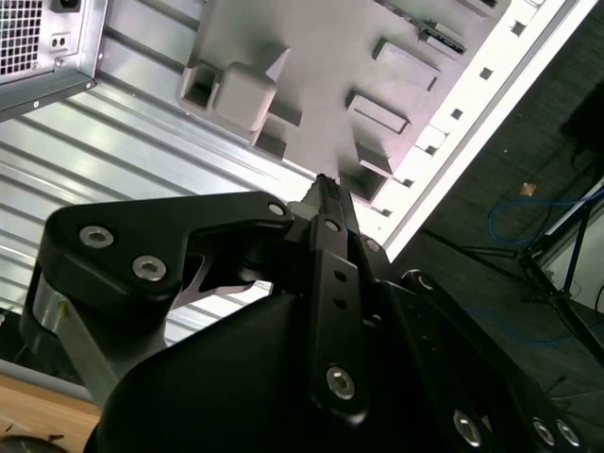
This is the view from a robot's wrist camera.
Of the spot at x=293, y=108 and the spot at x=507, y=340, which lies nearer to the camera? the spot at x=293, y=108
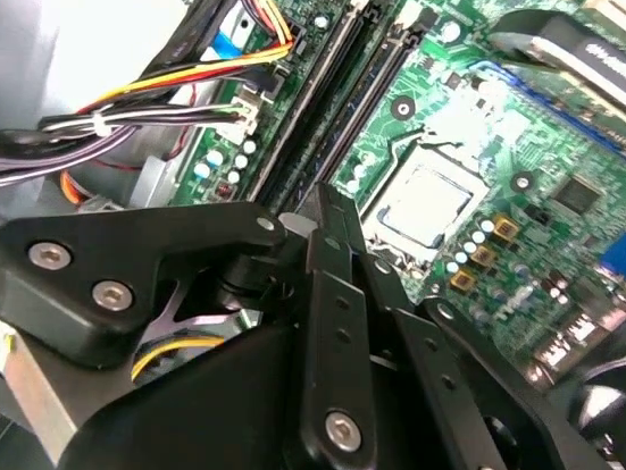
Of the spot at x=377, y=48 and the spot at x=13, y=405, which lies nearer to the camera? the spot at x=13, y=405
